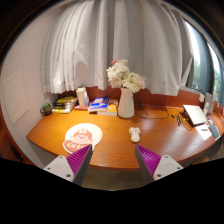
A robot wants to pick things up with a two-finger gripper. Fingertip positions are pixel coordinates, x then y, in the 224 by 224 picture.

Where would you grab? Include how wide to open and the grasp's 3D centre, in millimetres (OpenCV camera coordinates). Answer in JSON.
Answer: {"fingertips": [[128, 136], [141, 135]], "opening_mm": 75, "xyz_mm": [128, 135, 459]}

